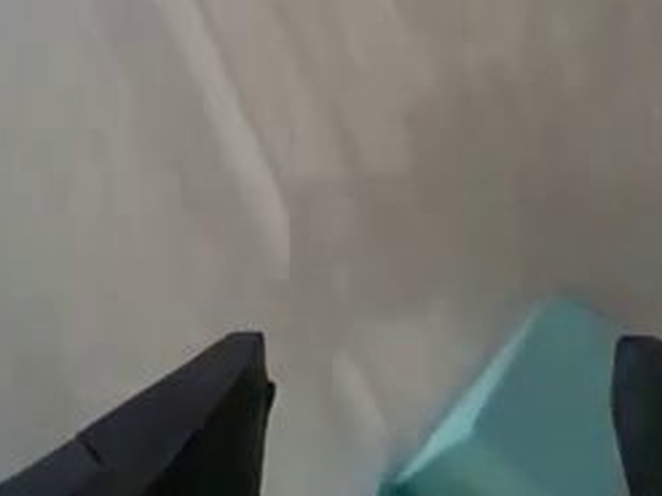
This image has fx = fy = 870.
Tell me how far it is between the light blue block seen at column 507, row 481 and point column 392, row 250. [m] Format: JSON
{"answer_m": 0.055}
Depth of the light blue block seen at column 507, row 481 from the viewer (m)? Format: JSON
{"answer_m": 0.182}
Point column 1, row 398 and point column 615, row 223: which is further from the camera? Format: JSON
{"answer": "point column 1, row 398"}
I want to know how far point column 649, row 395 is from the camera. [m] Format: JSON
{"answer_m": 0.095}
